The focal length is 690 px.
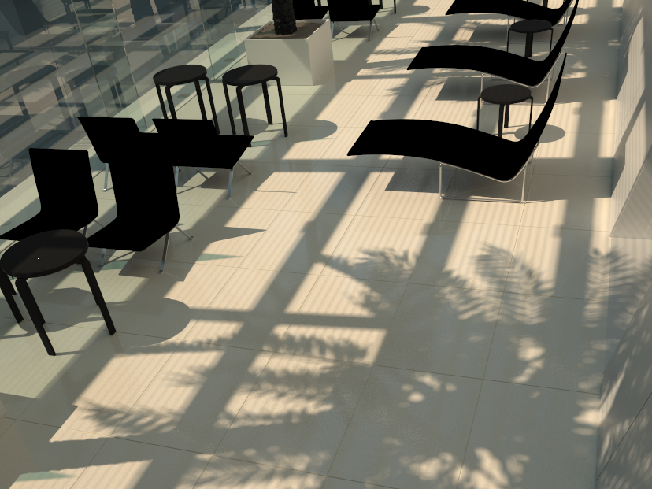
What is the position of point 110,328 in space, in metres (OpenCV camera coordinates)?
(-1.82, 0.71, 5.80)

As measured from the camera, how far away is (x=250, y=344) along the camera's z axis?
5514 millimetres

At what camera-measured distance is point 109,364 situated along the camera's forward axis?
5470 millimetres

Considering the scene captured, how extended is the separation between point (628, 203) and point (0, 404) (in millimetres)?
5421

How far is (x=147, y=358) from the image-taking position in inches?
216

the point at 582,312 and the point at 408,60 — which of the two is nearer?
the point at 582,312

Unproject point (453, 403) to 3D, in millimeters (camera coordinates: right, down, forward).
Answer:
(890, 1096, 4674)

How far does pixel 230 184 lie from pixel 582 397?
4.65m

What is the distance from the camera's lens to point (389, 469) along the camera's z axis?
166 inches

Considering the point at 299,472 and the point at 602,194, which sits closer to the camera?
the point at 299,472

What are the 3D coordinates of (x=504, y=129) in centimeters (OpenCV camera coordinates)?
(215, -135, 871)

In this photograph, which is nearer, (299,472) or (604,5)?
(299,472)

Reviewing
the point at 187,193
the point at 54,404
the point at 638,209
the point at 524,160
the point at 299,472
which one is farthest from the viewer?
the point at 187,193

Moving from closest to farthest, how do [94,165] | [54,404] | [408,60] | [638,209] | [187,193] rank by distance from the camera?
1. [54,404]
2. [638,209]
3. [187,193]
4. [94,165]
5. [408,60]

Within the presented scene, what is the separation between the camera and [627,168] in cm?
660

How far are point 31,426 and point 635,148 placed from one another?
5.71 m

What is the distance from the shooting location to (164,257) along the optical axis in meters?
6.68

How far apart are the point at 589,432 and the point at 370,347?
1.75 meters

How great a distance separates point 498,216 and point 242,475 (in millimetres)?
3844

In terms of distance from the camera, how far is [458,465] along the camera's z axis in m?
4.18

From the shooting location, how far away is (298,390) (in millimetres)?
4961

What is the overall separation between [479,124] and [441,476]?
18.8ft

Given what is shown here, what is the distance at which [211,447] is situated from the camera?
4.54 metres
